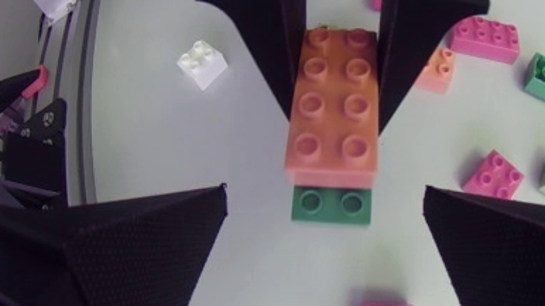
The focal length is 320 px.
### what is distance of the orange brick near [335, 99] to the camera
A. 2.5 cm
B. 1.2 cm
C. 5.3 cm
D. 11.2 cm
D

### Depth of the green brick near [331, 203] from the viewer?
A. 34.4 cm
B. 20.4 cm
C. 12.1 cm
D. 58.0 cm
C

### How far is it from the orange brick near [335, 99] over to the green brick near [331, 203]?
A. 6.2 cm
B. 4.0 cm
B

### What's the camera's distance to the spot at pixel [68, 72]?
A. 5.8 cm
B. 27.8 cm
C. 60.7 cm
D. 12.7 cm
B

